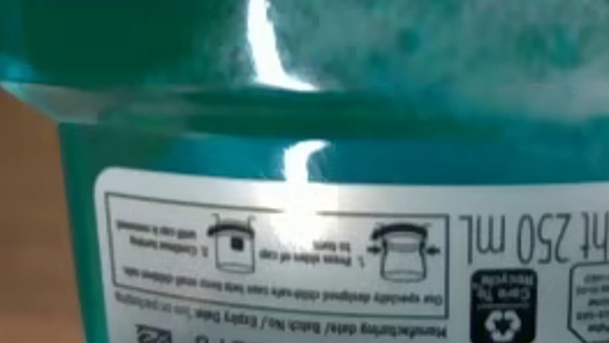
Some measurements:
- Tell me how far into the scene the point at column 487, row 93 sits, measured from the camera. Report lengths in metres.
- The depth is 0.054 metres.
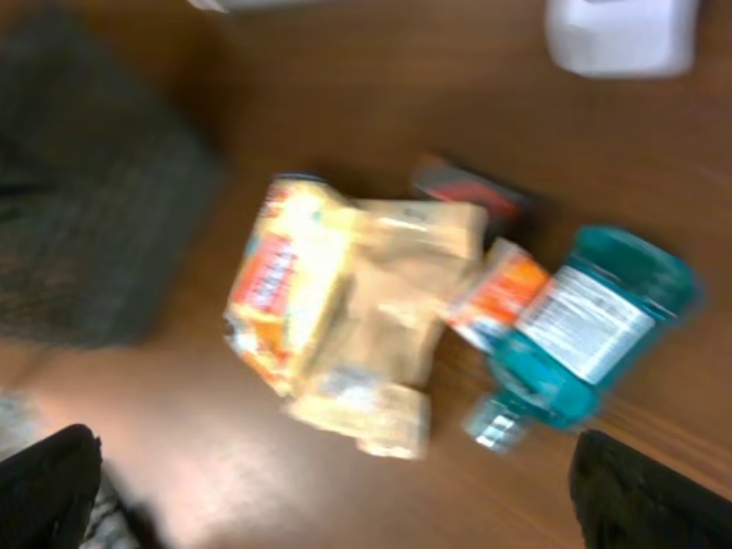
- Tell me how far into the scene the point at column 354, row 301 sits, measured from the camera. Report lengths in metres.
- The depth is 0.471 metres.
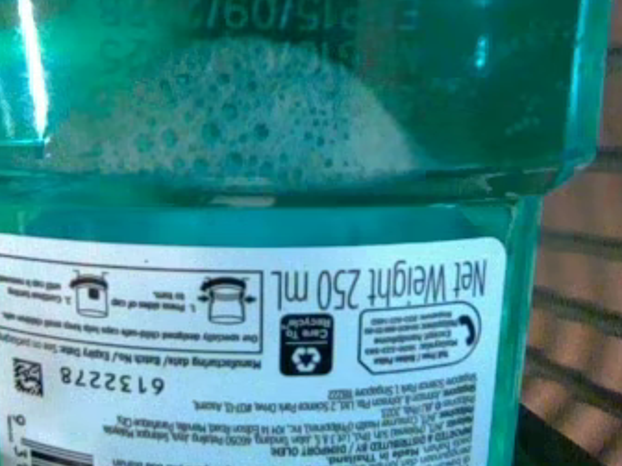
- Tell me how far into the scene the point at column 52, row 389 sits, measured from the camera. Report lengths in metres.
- The depth is 0.062 metres.
